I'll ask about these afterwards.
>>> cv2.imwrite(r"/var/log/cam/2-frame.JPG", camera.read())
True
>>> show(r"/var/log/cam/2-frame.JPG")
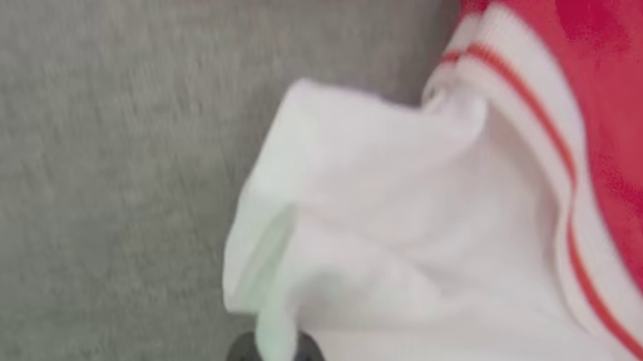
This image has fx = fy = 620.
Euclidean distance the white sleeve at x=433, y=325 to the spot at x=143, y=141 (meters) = 0.077
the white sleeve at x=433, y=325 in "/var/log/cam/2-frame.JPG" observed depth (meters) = 0.131
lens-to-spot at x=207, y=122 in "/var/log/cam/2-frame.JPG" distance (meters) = 0.146
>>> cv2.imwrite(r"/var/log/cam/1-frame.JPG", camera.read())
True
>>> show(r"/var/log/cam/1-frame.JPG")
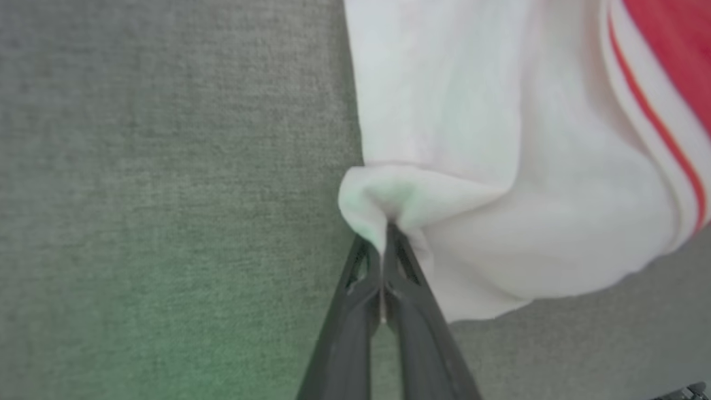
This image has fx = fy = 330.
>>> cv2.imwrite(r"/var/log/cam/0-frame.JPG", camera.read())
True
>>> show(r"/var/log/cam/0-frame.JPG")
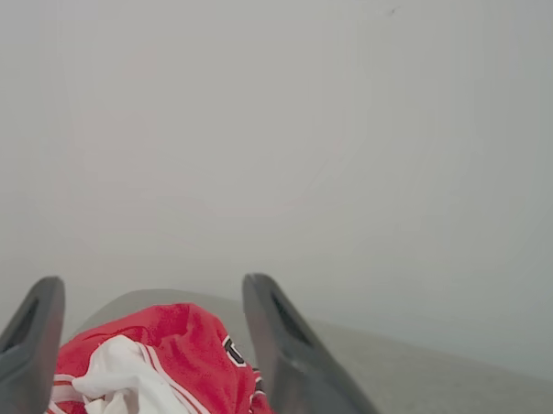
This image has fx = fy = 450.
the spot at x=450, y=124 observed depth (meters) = 0.586
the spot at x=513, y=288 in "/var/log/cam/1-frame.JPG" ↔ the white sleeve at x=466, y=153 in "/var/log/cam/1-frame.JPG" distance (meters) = 0.053
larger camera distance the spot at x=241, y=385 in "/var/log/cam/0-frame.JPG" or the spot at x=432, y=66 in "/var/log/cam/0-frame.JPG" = spot at x=432, y=66 in "/var/log/cam/0-frame.JPG"
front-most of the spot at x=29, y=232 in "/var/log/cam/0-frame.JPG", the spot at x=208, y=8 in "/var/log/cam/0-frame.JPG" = spot at x=208, y=8 in "/var/log/cam/0-frame.JPG"
